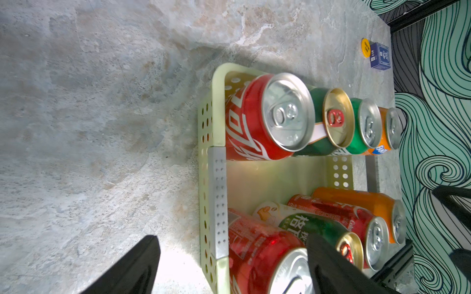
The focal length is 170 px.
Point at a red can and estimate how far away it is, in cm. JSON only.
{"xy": [270, 118], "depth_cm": 11.3}
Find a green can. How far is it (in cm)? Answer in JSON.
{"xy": [334, 129], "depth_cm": 15.0}
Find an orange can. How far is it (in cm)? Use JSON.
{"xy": [386, 207], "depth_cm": 20.6}
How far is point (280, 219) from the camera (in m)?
0.185
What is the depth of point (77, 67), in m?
0.152
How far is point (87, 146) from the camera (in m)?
0.152
